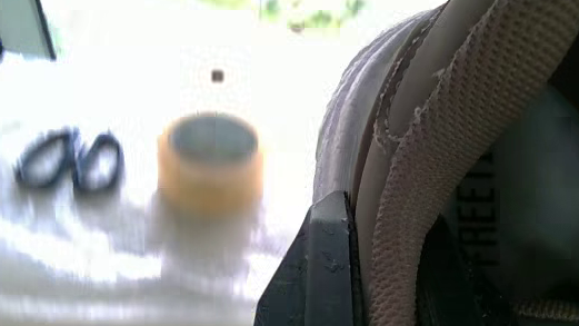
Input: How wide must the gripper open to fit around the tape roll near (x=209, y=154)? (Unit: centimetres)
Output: 9.2 cm.
